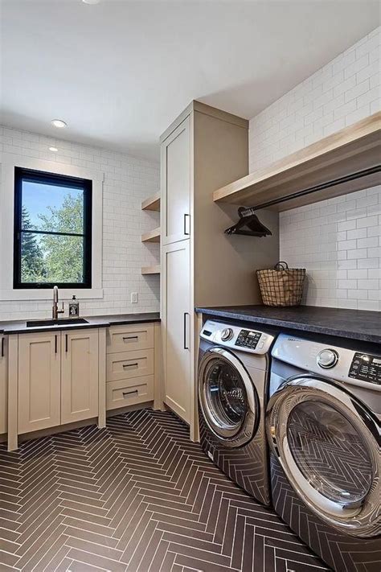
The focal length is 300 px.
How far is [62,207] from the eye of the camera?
317 centimetres

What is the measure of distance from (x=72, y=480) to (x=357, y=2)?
3148 mm

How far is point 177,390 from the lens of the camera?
2588mm

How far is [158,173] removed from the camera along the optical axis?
368 cm

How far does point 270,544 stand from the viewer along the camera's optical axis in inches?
55.1

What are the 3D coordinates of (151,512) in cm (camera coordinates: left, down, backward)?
(21, 122, -160)

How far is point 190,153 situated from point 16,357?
2.07 meters

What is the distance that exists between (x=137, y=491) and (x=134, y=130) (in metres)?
2.96

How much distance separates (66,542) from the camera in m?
1.41

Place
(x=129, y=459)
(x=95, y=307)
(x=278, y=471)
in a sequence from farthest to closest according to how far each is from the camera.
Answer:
(x=95, y=307) → (x=129, y=459) → (x=278, y=471)

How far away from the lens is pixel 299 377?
1300 mm

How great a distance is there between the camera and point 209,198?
2396mm

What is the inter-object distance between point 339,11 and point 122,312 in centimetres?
300

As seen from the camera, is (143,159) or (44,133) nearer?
(44,133)

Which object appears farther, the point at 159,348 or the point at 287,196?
the point at 159,348

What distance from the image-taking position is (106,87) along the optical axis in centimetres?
226

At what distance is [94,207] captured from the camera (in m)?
3.27

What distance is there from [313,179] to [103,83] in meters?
1.69

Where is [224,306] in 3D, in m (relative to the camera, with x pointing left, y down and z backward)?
(-0.27, 0.17, -2.38)

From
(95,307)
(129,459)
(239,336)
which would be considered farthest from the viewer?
(95,307)

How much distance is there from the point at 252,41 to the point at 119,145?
183 cm

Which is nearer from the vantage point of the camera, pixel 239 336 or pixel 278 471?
pixel 278 471

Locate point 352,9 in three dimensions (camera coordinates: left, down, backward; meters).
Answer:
(-0.86, -1.48, -1.59)
